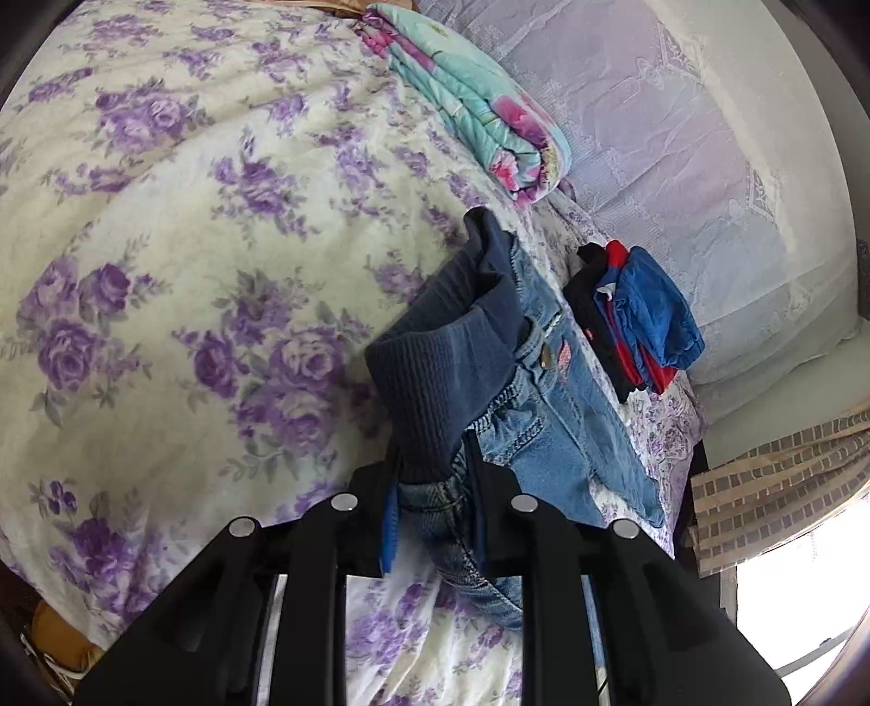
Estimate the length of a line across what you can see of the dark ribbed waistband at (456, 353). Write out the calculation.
True size ≈ 6.1 cm
Edge pixels: (400, 318), (506, 384)
Size in pixels = √((506 - 400)² + (384 - 318)²) = 125 px
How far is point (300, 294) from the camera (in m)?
0.12
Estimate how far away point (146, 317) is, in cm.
7.4
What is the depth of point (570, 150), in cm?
67.6
